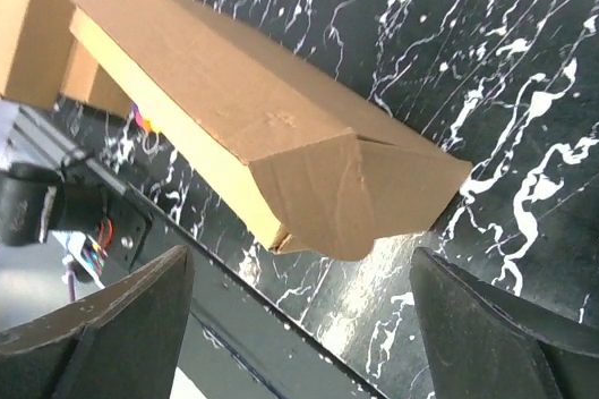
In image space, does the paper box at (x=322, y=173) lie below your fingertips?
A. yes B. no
B
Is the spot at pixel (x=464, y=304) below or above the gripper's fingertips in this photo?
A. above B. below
B
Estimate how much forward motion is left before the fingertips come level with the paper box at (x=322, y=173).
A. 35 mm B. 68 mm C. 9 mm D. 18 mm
A
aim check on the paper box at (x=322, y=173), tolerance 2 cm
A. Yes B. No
A
